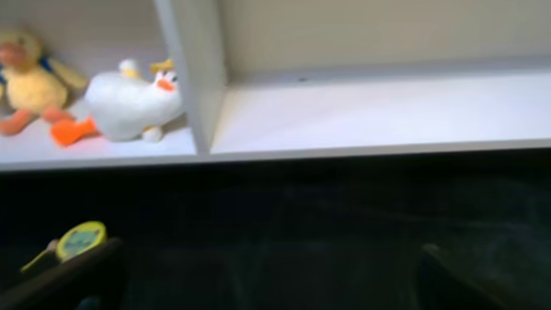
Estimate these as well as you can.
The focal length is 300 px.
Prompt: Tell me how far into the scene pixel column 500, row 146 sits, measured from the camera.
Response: roughly 312 mm

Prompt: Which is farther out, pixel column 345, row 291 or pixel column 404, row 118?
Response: pixel column 404, row 118

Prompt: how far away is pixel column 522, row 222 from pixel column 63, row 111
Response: roughly 560 mm

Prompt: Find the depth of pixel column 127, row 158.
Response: roughly 330 mm

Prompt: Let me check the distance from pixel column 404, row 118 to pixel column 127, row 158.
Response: roughly 317 mm

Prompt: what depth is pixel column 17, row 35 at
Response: roughly 369 mm

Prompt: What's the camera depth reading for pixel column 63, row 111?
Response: roughly 377 mm

